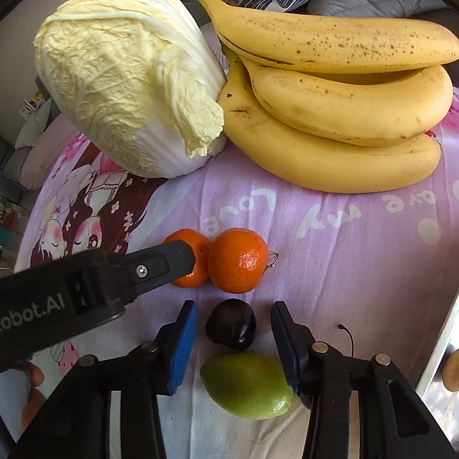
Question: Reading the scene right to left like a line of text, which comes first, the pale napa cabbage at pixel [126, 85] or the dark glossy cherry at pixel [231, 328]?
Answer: The dark glossy cherry

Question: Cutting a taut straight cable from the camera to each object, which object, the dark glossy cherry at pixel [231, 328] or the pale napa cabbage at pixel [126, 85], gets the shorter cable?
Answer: The pale napa cabbage

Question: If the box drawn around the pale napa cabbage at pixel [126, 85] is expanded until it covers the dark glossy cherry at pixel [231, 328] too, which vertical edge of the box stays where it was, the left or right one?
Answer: Left

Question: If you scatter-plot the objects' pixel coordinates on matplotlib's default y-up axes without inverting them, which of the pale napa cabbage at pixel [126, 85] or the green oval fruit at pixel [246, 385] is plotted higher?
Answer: The green oval fruit

